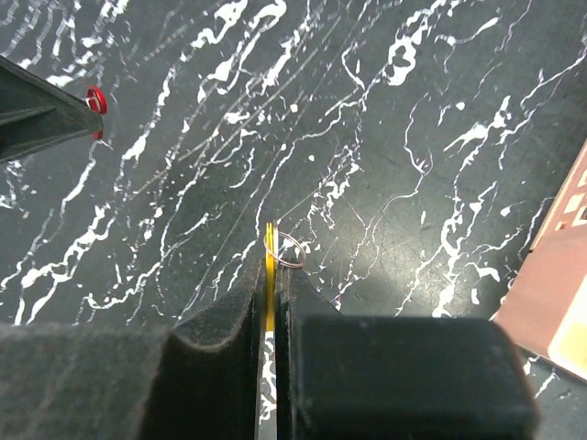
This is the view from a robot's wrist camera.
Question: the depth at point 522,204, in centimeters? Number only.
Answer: 26.6

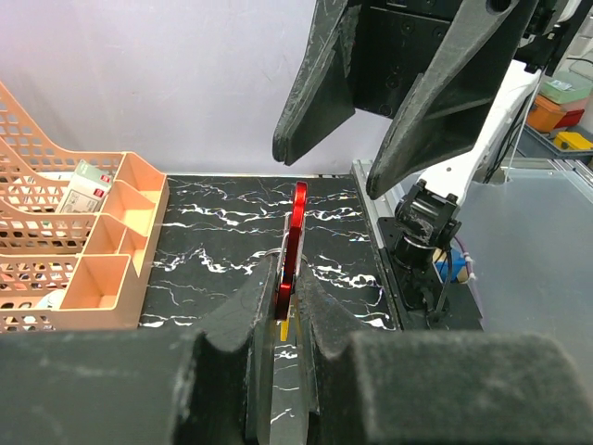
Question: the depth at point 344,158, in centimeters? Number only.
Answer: 79.2

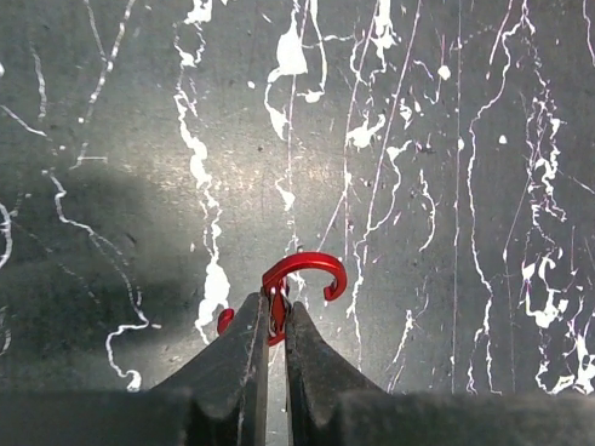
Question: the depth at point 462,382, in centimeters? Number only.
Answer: 25.1

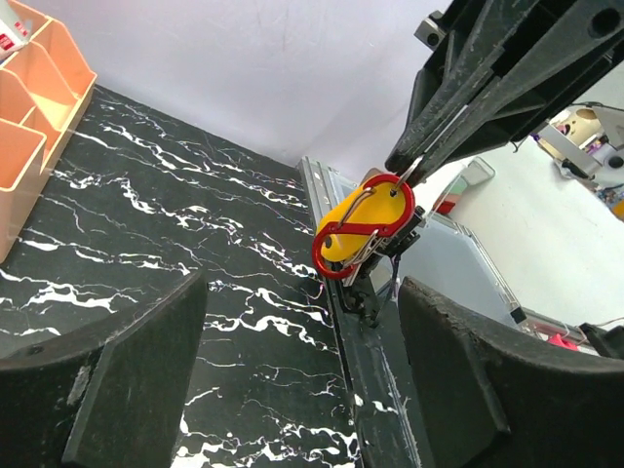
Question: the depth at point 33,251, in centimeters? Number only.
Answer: 35.2

